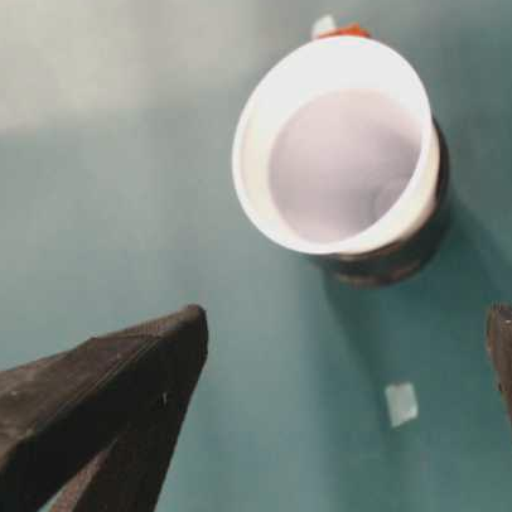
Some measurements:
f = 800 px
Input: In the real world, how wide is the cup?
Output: around 3.3 inches
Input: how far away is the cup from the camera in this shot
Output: around 13.2 inches
